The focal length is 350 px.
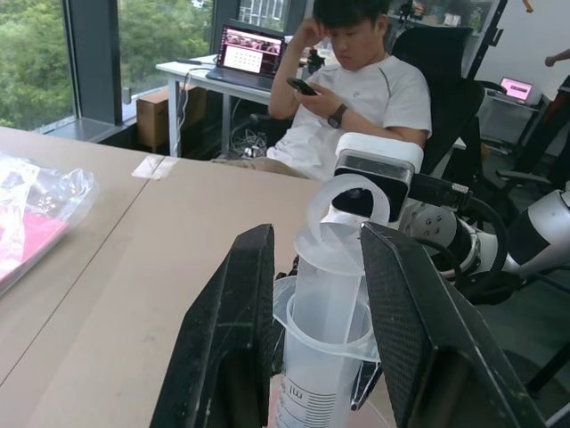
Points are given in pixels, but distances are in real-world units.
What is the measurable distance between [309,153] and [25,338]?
0.82 meters

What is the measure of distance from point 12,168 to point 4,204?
0.214 ft

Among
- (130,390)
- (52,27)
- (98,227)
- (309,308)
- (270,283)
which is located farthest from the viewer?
(52,27)

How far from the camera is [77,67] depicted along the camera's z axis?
132.5 centimetres

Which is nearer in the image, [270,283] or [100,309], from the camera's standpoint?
[270,283]

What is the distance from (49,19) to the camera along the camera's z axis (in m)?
1.22

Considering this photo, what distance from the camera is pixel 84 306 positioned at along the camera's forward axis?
350 millimetres

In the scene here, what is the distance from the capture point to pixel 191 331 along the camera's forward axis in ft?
0.21

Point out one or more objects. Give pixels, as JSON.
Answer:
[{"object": "plunger ring", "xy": [347, 201]}]

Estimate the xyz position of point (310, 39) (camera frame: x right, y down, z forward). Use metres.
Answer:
(0.068, -0.487, 0.981)

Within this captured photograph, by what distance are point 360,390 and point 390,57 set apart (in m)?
1.06

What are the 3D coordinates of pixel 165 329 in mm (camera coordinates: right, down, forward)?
(-119, 115, 346)

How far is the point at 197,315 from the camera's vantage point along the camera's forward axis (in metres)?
0.07

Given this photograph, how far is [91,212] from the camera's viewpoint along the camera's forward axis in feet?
1.56

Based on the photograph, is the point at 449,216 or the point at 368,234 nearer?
the point at 368,234

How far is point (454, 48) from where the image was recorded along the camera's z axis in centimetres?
100.8

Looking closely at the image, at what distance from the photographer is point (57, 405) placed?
0.27m

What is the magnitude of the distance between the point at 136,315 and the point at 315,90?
2.722 ft
